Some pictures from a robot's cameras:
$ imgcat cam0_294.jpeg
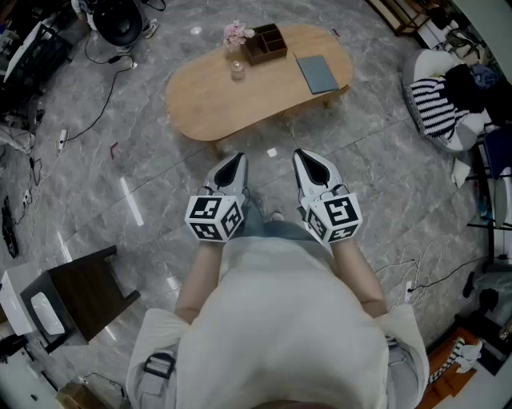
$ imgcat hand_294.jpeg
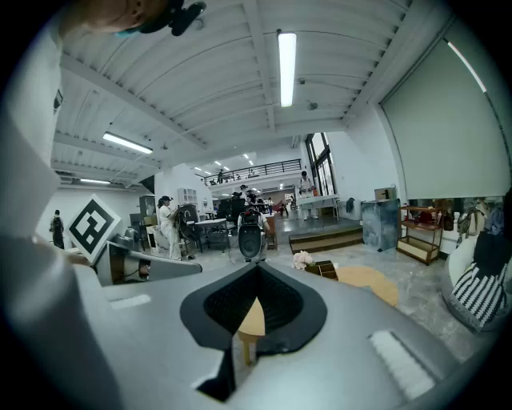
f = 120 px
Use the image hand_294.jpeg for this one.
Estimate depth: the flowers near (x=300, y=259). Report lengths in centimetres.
Roughly 68 cm from the viewpoint.

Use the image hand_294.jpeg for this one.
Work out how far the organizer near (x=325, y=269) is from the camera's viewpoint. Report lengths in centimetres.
I'd say 66 cm.

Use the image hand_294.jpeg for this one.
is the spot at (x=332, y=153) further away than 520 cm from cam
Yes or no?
no

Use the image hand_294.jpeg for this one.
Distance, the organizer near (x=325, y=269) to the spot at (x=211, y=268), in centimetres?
It comes to 195 cm.

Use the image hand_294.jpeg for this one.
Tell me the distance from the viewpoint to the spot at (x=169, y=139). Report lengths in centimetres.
Maybe 229 cm.

